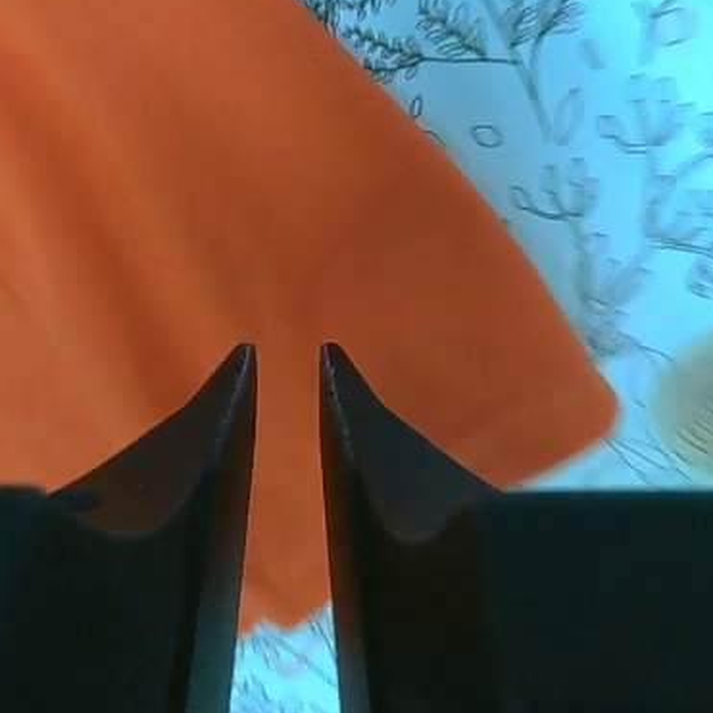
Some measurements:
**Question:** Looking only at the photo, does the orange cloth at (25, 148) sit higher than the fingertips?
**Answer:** yes

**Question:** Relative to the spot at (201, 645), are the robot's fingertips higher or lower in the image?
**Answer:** higher

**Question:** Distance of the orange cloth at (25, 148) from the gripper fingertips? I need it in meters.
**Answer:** 0.077 m

